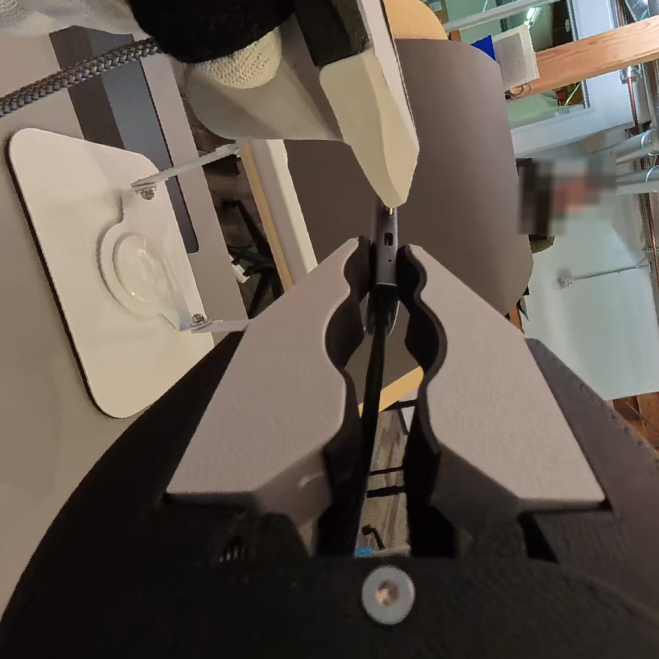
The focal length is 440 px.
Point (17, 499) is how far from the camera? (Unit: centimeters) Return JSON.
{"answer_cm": 29.5}
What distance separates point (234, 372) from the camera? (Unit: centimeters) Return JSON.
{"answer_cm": 8.9}
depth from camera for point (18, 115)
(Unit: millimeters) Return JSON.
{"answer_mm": 338}
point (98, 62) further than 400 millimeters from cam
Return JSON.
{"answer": false}
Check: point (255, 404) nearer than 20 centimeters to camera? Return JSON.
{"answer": true}
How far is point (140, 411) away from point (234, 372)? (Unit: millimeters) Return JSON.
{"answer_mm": 339}
